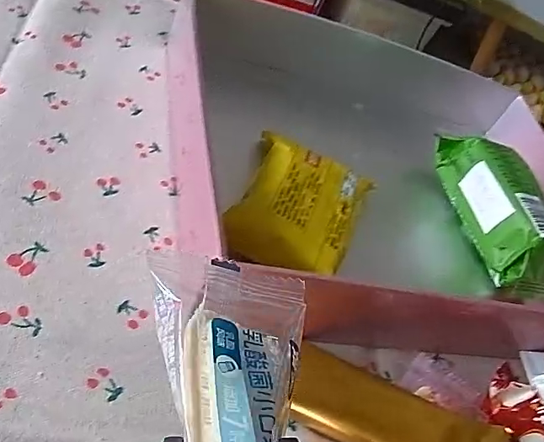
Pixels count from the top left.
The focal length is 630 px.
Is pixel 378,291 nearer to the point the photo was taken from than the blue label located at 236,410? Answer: No.
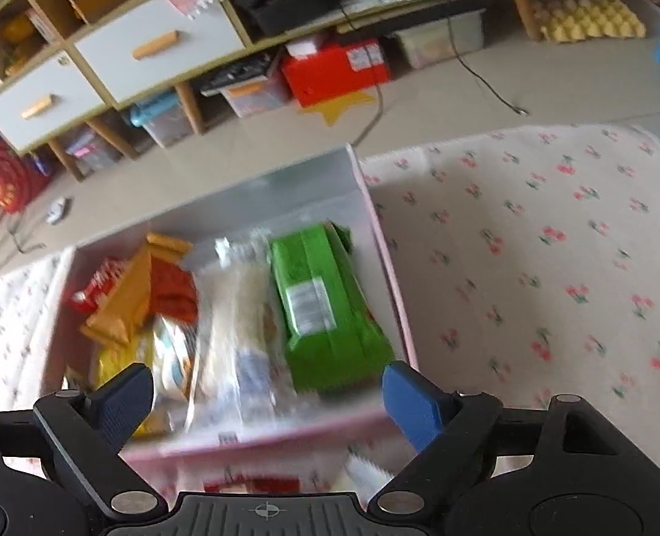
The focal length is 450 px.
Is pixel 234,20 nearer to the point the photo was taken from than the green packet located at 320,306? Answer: No.
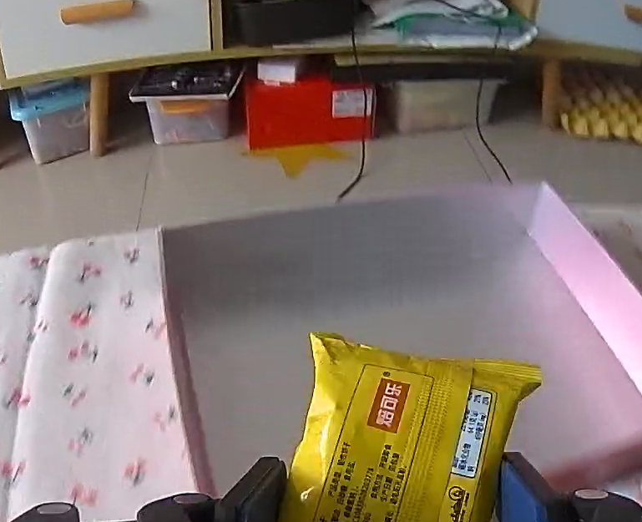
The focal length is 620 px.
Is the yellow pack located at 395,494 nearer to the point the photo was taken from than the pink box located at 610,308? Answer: Yes.
